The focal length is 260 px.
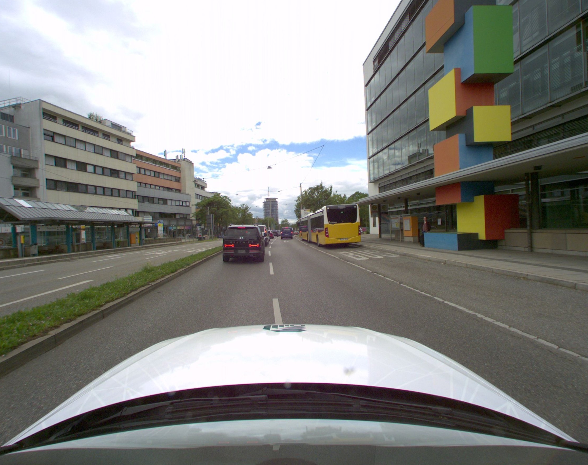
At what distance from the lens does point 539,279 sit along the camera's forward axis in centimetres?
655

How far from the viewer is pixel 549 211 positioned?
578 inches

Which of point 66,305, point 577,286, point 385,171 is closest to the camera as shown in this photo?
point 66,305

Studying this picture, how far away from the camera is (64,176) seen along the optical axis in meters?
40.0

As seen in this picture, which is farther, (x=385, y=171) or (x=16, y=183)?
(x=16, y=183)

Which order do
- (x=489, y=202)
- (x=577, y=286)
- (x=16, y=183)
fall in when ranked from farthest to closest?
(x=16, y=183) > (x=489, y=202) > (x=577, y=286)

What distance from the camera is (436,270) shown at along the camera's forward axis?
28.2 feet

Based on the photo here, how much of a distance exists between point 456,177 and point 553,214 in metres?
7.56

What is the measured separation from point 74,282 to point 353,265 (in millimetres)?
9680

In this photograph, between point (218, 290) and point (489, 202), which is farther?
point (489, 202)

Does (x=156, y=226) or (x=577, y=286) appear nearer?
(x=577, y=286)

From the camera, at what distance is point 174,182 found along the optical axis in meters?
75.1

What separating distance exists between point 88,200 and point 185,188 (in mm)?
35202

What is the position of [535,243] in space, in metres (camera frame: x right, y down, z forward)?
(9.68, 0.44, 10.85)

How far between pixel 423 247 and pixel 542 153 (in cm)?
668

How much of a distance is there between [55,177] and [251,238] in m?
46.9

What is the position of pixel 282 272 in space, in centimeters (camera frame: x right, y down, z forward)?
(-44, 139, 904)

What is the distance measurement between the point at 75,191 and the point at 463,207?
5467 centimetres

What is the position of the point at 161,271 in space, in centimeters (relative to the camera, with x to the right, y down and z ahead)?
(-422, 122, 789)

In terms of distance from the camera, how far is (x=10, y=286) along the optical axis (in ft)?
25.2

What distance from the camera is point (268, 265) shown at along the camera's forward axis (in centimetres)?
1052

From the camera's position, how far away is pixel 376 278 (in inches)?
306

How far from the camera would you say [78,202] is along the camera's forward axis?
42.0m
